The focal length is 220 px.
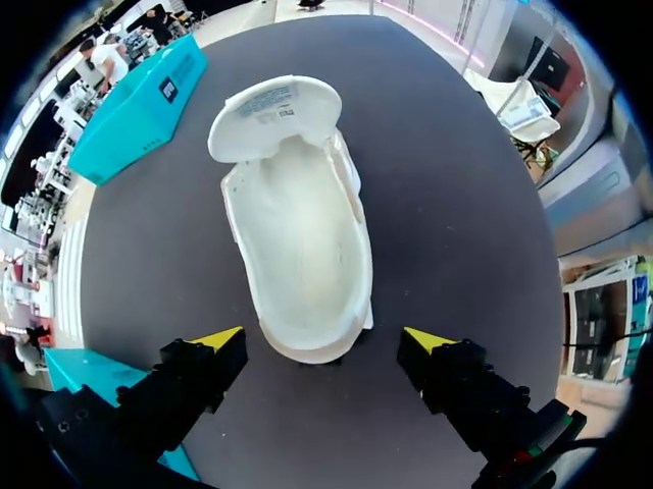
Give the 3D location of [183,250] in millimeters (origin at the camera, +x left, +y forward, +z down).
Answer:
(185, 240, 1)

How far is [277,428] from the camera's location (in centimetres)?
18.1

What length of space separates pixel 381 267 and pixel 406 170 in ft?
0.42

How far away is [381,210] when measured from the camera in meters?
0.23

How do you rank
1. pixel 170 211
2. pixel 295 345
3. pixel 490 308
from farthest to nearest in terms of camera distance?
pixel 170 211 → pixel 490 308 → pixel 295 345

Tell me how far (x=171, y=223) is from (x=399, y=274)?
30.5 centimetres

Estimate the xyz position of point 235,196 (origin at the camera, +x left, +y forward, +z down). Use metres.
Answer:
(0.057, 0.126, -0.034)

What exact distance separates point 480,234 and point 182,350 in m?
0.30

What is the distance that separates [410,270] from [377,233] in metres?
0.05

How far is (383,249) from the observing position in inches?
8.78

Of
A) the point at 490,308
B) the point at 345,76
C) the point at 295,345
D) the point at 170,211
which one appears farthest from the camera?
the point at 345,76

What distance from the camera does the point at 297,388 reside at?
19.4cm

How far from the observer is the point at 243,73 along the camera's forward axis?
33.6 centimetres

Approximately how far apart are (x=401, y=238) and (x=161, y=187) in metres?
0.37

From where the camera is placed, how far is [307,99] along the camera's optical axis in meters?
0.09

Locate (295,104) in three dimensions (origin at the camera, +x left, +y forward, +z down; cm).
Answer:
(1.5, 9.3, -7.5)

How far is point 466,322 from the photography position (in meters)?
0.20

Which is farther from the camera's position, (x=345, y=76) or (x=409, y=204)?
(x=345, y=76)

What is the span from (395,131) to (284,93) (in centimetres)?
23.2

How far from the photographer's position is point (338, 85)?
0.29m

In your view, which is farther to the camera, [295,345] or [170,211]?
[170,211]

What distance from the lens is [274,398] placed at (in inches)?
7.53

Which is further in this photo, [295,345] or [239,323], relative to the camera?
[239,323]
